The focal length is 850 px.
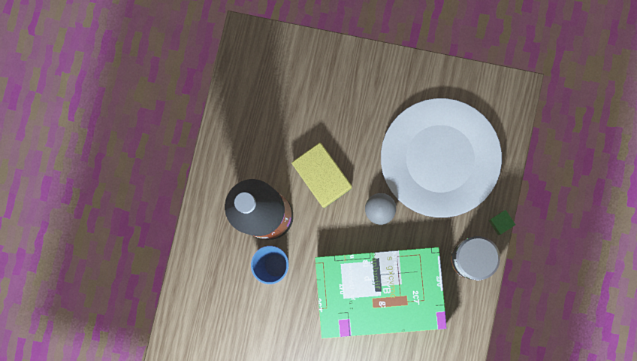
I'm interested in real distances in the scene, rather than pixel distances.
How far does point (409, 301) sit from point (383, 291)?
0.05 m

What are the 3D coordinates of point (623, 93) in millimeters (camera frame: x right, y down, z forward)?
(789, -225, 2198)

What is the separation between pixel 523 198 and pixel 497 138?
681mm

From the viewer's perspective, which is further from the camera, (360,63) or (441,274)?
(360,63)

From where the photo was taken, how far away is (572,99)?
2.21 metres

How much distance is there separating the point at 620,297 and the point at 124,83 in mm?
1409

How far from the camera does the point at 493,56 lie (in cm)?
223.1

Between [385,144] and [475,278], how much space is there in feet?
0.99

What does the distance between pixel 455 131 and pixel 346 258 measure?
0.31 m

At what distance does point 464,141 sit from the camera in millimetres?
1565

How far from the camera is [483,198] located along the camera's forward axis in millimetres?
1538

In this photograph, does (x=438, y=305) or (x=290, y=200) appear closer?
(x=438, y=305)

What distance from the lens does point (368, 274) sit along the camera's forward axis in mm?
1497

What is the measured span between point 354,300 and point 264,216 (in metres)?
0.28

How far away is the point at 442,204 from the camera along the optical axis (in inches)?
60.92

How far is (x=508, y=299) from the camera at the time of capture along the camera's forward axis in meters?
2.16

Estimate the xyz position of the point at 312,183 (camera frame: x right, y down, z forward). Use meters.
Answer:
(-0.010, 0.005, 1.545)

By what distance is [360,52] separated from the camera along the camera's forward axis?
63.00 inches

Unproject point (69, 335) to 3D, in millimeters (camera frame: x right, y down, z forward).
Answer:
(-653, 405, 2227)

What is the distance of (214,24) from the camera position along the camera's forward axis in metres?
2.29
